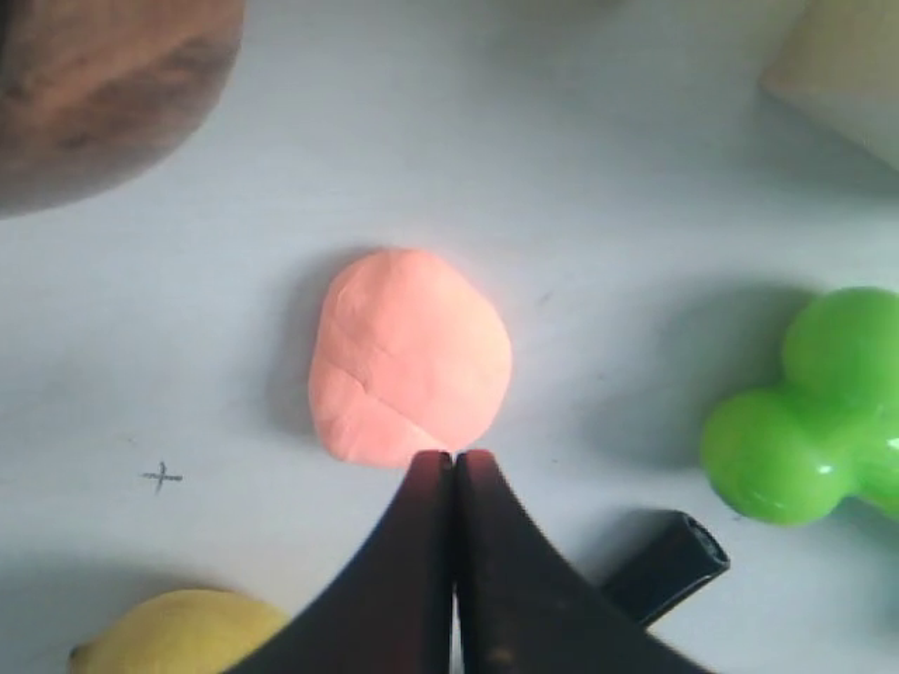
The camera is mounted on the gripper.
- sideways alignment to the clay at 410,375: left 0.4 inches
- TCP to the clay at 410,375 along tool axis: 1.7 inches
